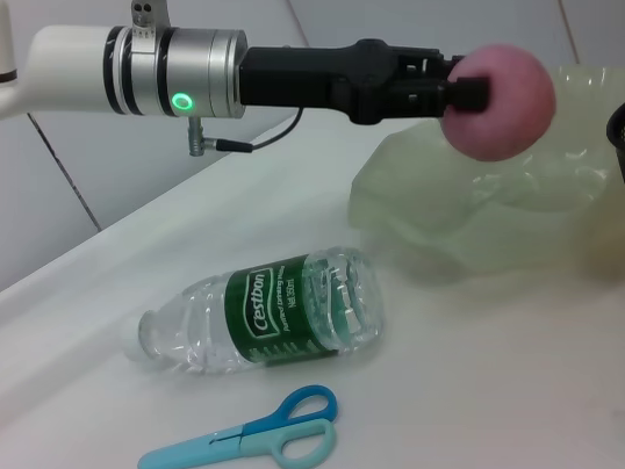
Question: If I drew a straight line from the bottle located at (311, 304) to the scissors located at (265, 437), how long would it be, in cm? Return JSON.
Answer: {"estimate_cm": 7.6}

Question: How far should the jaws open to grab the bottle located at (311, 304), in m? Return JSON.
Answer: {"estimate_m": 0.058}

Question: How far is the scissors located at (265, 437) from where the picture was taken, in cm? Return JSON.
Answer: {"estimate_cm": 37.9}

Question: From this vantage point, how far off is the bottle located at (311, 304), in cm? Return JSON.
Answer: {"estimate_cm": 40.2}

